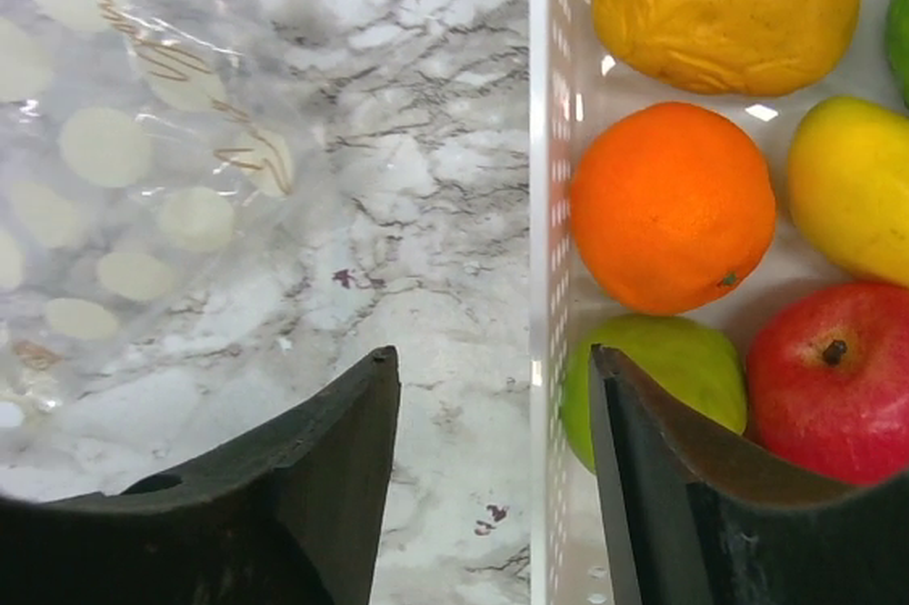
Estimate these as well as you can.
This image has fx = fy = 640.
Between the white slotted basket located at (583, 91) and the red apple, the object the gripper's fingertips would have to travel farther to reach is the white slotted basket.
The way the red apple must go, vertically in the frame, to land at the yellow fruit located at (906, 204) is up.
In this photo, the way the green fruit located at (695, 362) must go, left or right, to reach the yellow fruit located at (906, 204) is right.
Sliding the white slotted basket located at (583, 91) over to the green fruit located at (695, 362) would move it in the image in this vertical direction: down.
